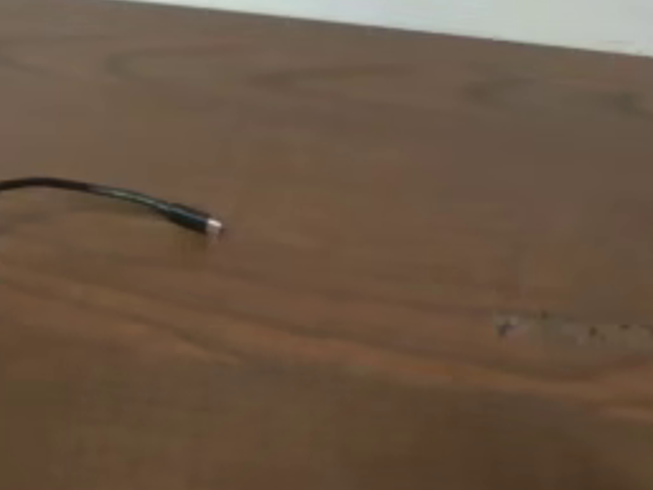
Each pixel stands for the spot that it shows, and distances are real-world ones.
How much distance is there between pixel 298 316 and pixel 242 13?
0.32m

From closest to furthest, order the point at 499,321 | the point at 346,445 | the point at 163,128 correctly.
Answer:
the point at 346,445, the point at 499,321, the point at 163,128

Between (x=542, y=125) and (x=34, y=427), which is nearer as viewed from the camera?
(x=34, y=427)

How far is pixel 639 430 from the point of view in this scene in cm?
31.0

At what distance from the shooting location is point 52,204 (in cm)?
41.2

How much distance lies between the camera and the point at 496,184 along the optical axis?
17.18 inches

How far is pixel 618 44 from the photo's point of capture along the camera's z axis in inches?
22.26

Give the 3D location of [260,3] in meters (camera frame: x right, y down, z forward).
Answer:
(-0.048, -0.176, 0.590)

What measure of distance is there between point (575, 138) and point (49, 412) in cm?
32.4

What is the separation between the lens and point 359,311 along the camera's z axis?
14.02 inches

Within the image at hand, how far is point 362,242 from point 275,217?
1.79 inches

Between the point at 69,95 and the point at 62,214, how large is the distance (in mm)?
124

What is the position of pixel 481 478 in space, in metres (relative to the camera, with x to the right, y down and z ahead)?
(0.054, 0.081, 0.292)

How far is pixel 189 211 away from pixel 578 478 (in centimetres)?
21.0

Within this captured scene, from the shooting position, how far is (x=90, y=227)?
0.40 meters

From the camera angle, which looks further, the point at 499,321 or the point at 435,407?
the point at 499,321

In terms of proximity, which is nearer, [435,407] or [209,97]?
[435,407]

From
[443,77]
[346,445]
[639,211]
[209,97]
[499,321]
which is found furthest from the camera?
[443,77]

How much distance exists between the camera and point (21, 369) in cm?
32.6

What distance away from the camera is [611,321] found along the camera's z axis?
35.6 cm

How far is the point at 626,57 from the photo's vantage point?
57.2 centimetres

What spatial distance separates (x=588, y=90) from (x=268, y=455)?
1.139 feet

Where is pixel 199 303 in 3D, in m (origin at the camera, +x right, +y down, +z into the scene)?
(-0.054, 0.024, 0.358)
